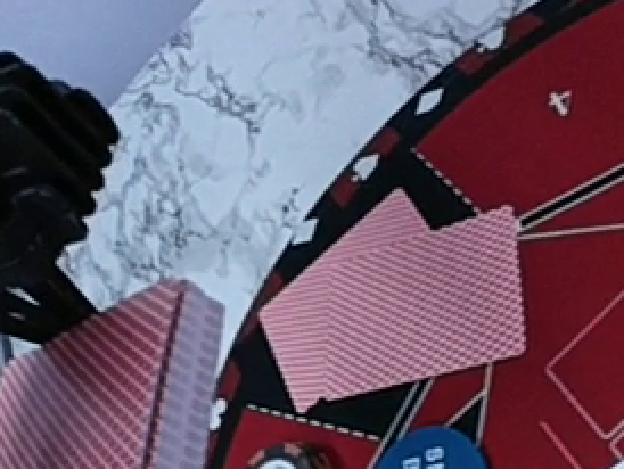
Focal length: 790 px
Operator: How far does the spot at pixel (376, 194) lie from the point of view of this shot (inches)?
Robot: 13.8
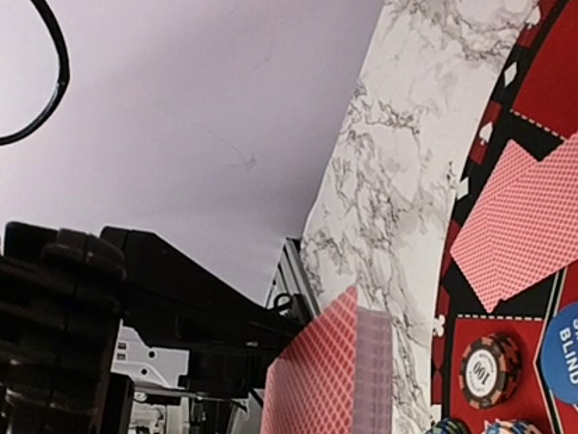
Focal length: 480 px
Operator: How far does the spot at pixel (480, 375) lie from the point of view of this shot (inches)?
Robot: 9.4
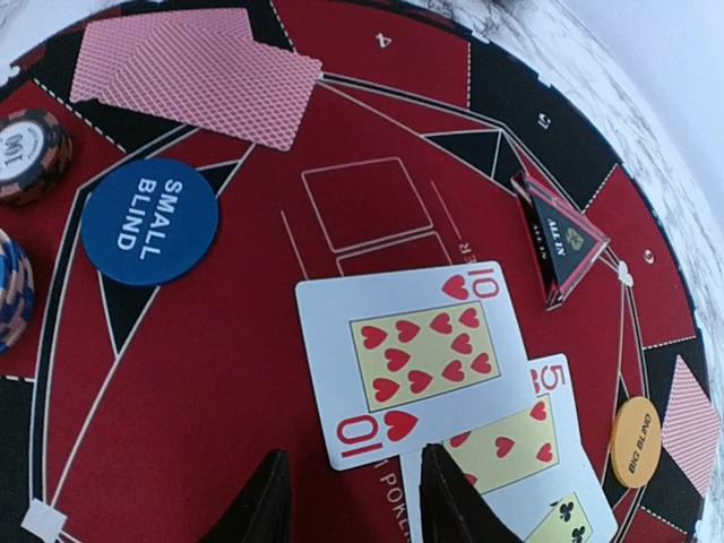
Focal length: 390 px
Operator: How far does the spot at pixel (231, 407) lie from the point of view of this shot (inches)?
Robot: 4.3
